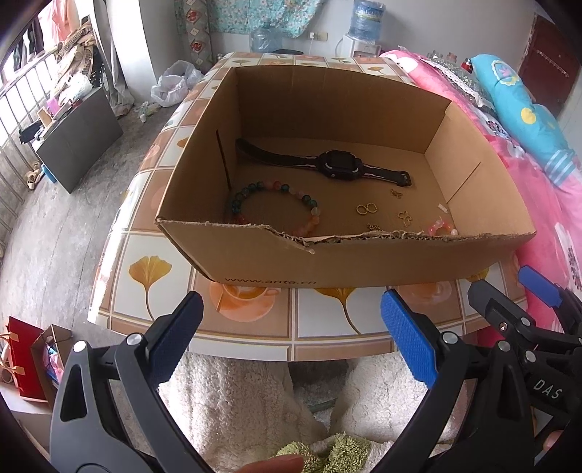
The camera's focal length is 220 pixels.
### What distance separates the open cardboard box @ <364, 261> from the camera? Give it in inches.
5.4 in

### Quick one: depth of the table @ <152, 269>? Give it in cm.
20.1 cm

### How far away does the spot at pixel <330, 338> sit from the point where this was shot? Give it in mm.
183 mm

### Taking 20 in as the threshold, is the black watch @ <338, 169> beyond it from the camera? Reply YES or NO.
NO

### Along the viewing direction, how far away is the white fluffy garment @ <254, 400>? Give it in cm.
18.2 cm

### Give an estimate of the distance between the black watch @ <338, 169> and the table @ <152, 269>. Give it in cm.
24.0 cm

